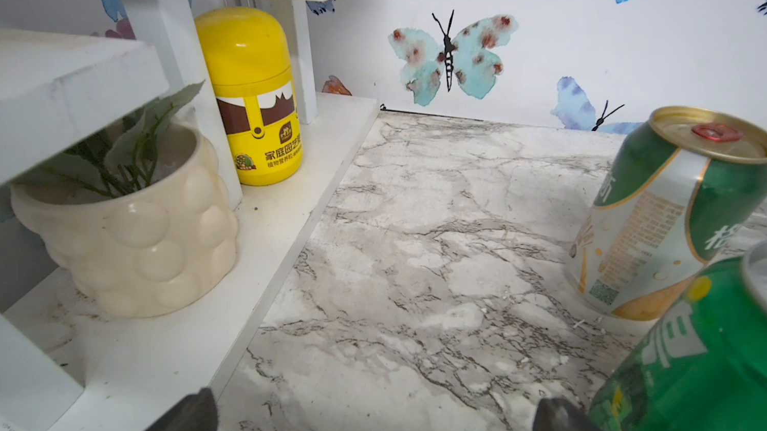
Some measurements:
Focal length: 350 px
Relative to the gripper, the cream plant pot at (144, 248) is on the left.
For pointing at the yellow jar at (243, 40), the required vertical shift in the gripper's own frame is up.
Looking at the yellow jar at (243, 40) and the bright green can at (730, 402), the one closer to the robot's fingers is the bright green can.
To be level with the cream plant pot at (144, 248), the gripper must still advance 3.5 inches.
